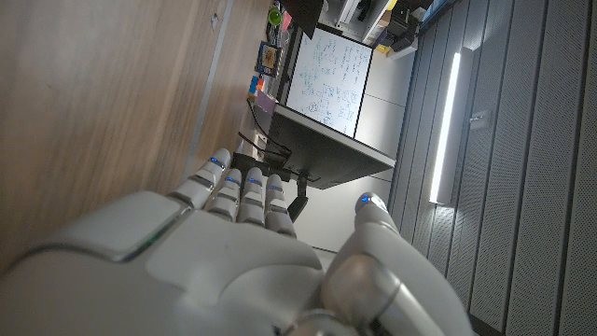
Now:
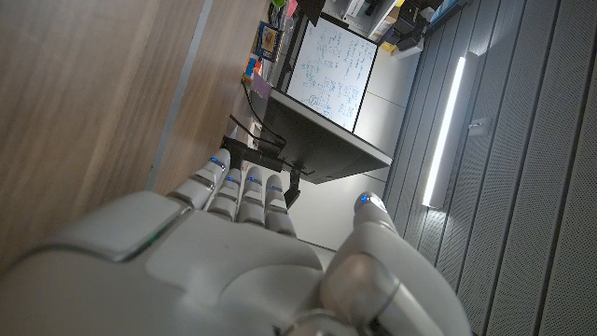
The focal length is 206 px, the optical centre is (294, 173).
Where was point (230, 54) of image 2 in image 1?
[238, 77]
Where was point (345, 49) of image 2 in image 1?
[341, 55]
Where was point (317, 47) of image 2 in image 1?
[313, 55]
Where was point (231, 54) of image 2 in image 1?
[238, 77]
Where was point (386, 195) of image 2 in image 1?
[392, 195]
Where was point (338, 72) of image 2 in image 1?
[335, 78]
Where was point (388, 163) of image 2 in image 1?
[391, 165]
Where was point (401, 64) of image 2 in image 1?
[397, 65]
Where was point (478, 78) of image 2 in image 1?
[475, 73]
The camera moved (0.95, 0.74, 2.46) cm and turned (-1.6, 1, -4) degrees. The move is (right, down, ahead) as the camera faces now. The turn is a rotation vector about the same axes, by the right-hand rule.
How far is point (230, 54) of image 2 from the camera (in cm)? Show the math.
Match in image 1: (238, 77)
Lens distortion: small, but non-square pixels can throw off triangulation
Depth by eye ≈ 36.5 cm
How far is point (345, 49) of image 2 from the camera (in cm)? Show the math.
Match in image 1: (341, 55)
Lens distortion: small, but non-square pixels can throw off triangulation
Depth by eye ≈ 206.7 cm
